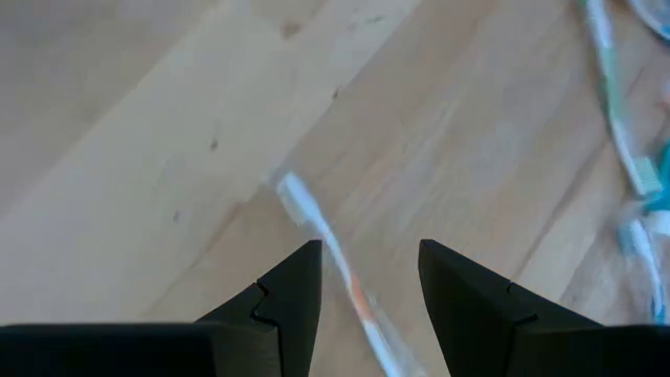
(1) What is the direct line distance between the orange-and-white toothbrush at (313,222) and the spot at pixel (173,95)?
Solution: Measured in 3D, the distance from the orange-and-white toothbrush at (313,222) to the spot at pixel (173,95) is 111 mm.
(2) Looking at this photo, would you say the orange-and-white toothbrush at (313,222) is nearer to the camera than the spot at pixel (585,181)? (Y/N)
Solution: Y.
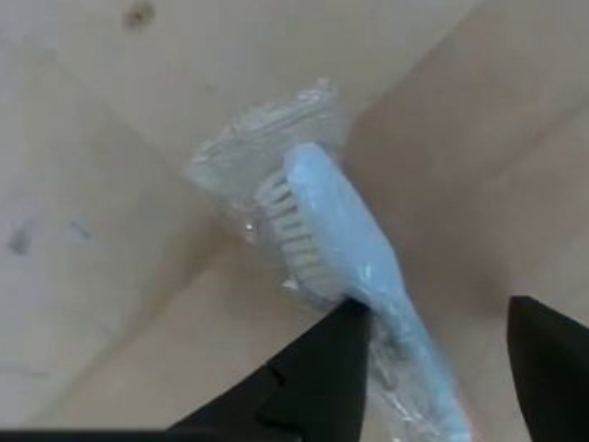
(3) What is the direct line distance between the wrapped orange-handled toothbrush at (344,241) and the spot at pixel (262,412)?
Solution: Measured in 3D, the distance from the wrapped orange-handled toothbrush at (344,241) to the spot at pixel (262,412) is 41 mm.
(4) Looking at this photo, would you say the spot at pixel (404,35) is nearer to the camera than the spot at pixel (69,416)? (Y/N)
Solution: Y.
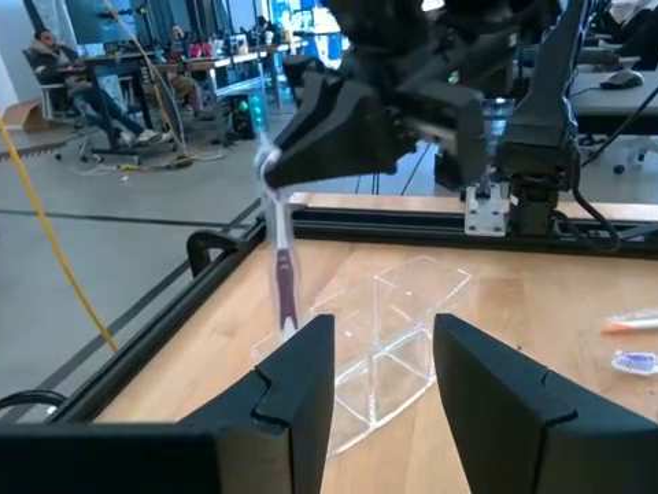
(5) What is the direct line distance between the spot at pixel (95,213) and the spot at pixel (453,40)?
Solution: Measured in 3D, the distance from the spot at pixel (95,213) to the spot at pixel (453,40) is 3441 mm.
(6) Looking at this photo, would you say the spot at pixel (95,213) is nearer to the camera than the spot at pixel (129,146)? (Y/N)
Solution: Y.
